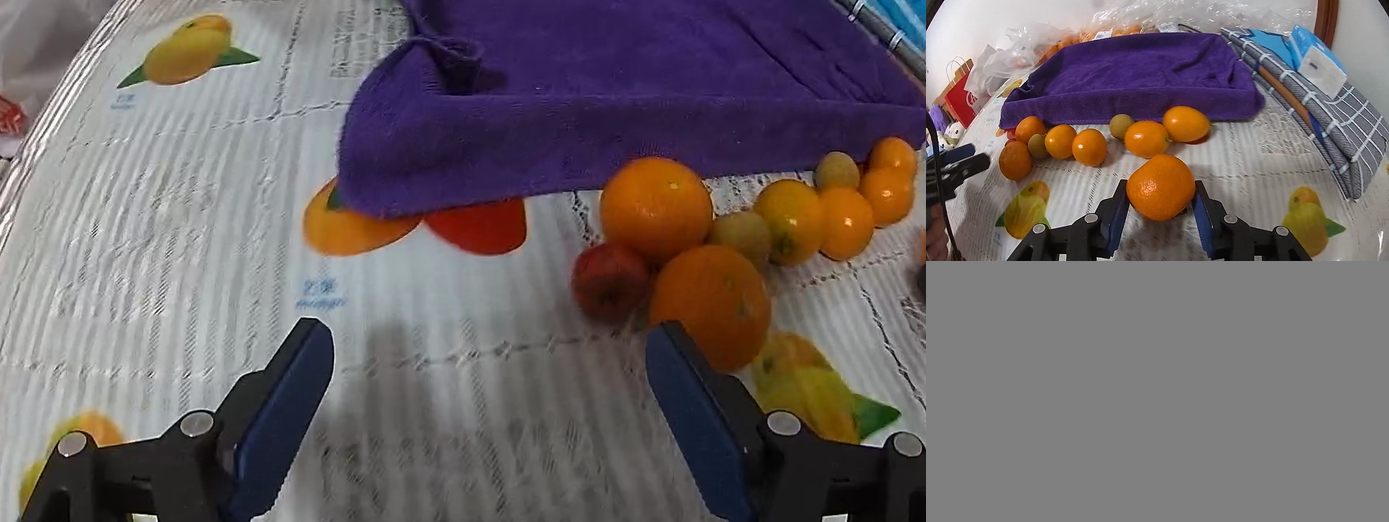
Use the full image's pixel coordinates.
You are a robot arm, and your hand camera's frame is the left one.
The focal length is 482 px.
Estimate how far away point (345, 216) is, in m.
0.170
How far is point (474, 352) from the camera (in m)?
0.141
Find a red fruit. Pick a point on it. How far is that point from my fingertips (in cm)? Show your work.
Where the fingertips would meet: pixel (489, 322), depth ~ 13.1 cm
Red fruit: pixel (607, 271), depth ~ 14.6 cm
Ahead = object depth - fingertip depth = 14.6 - 13.1 = 1.5 cm
Right of the fingertips ~ 3.7 cm
Down from the fingertips ~ -1.2 cm
Straight-line distance = sqrt(ahead**2 + right**2 + down**2) = sqrt(1.5**2 + 3.7**2 + (-1.2)**2) = 4.2 cm
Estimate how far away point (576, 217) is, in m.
0.180
